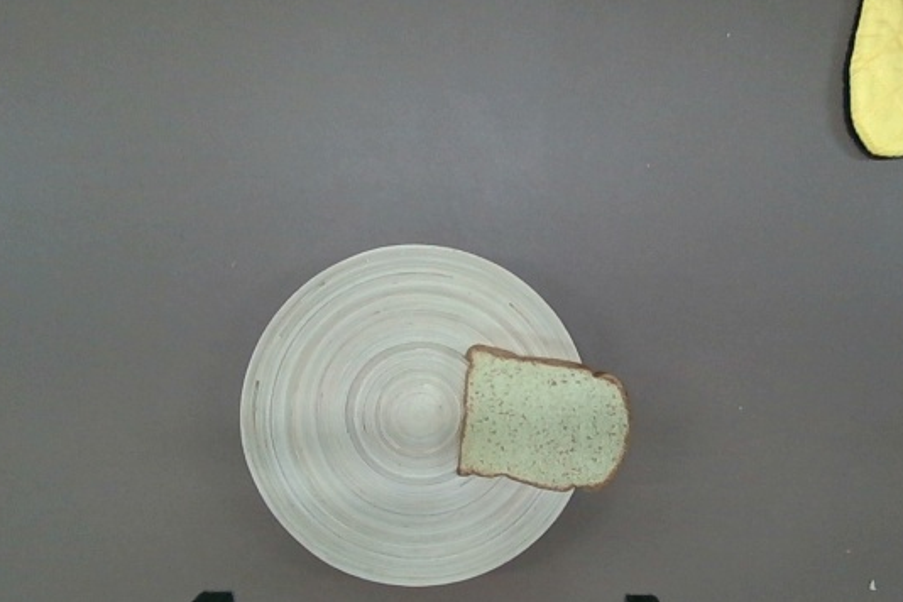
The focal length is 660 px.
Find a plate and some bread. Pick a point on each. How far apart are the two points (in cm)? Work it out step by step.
Plate: at (354, 389), depth ≈ 57.9 cm
Bread: at (545, 423), depth ≈ 55.0 cm
Difference across the image ≈ 16.7 cm
Depth difference = 57.9 - 55.0 = 2.9 cm
Total distance = √(difference across the image² + depth difference²) = √(16.7² + 2.9²) = 16.9 cm
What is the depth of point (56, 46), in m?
0.543
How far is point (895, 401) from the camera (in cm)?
60.4
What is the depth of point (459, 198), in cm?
57.1
